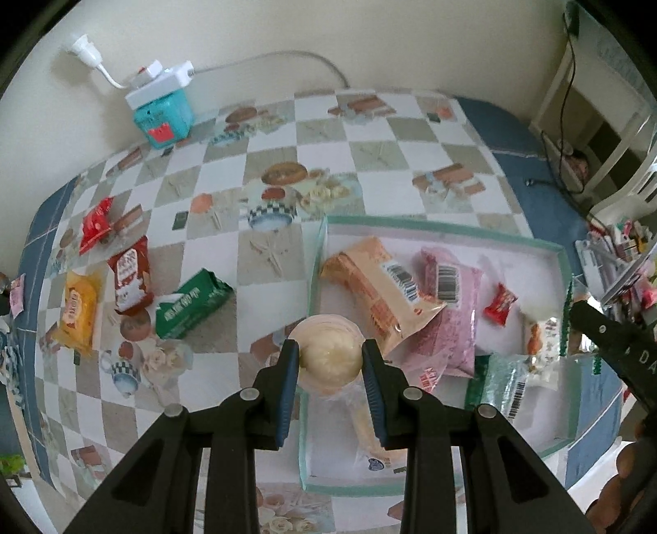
Could you estimate how far pixel (543, 291) is from the camera? I'd say 21 centimeters.
Find the distance between pixel (200, 85) and pixel (543, 291). About 57 centimeters, straight-line.
In this picture, how far from the camera is pixel (229, 149)? Its depth is about 29 centimeters.
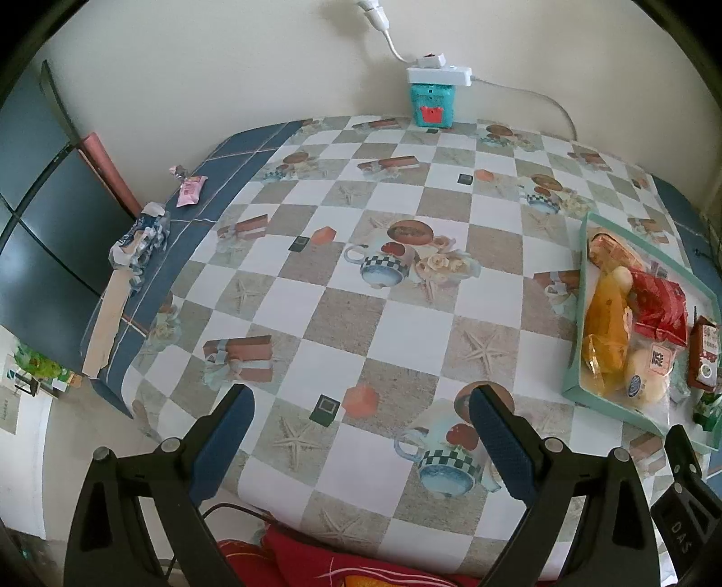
Could you estimate how far pixel (414, 530) is from the camera? I'd say 16 centimeters.
Find the distance between pixel (240, 498) and pixel (340, 282). About 24 centimeters, straight-line.
In this picture, how far from the camera is pixel (240, 498)? Its depth is about 19 centimeters.
